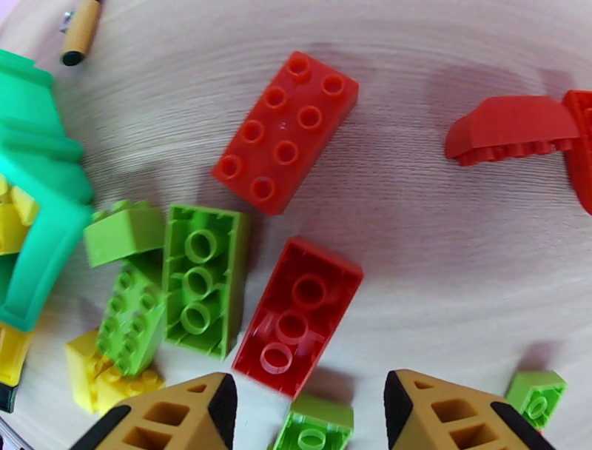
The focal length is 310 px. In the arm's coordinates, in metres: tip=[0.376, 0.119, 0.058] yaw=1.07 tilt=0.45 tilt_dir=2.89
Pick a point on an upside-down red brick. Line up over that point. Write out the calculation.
Upside-down red brick: at (300, 315)
Going straight down, the gripper lands at: (318, 353)
Error right in the picture ≈ -0.008 m
Error up in the picture ≈ 0.015 m
Picture right, in the arm's axes = (cos(yaw), sin(yaw)) = (cos(1.07), sin(1.07)) = (0.480, 0.877)
Picture up, in the arm's axes = (-sin(yaw), cos(yaw)) = (-0.877, 0.480)
Move = error right · picture right + error up · picture up = -0.008 · (0.480, 0.877) + 0.015 · (-0.877, 0.480) = (-0.017, 0.000) m
Target = tip + move = (0.376, 0.119) + (-0.017, 0.000) = (0.359, 0.119) m
Distance to move = √((-0.017)² + 0.000²) = 0.017 m
Lined up to begin with (within 0.02 m)? 0.017 < 0.02, so yes
